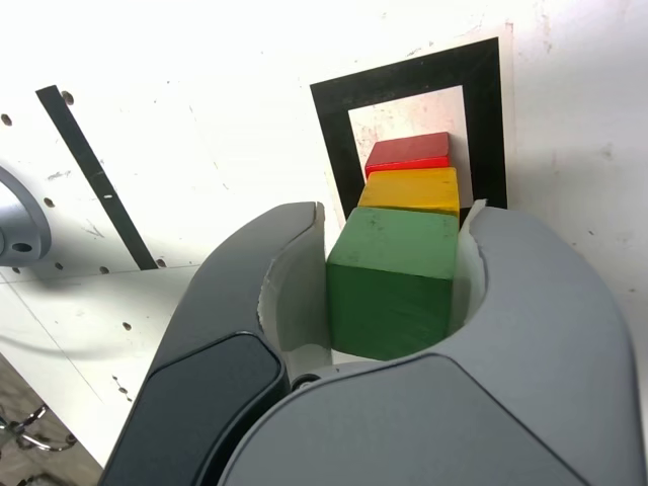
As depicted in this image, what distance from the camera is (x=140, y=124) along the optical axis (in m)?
0.261

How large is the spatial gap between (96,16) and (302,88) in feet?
0.426

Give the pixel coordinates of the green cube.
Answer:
(390, 278)

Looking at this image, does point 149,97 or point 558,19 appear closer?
point 558,19

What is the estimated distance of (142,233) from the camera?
12.33 inches

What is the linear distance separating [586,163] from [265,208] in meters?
0.190

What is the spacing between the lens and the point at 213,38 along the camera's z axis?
220mm

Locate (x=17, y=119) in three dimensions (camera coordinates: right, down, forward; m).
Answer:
(-0.220, -0.090, 0.284)

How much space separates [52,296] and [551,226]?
0.437m

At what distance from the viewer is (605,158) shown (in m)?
0.203

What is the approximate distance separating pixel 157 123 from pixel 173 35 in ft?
0.185

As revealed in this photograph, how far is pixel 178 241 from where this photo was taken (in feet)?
1.010

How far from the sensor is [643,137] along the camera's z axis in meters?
0.194

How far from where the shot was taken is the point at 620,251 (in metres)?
0.226

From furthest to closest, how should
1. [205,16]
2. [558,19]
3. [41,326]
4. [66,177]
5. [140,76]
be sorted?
[41,326]
[66,177]
[140,76]
[205,16]
[558,19]

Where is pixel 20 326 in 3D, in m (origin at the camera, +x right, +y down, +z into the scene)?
(-0.333, 0.092, 0.435)

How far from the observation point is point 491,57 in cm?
19.2

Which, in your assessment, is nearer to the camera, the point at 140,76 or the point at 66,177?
the point at 140,76
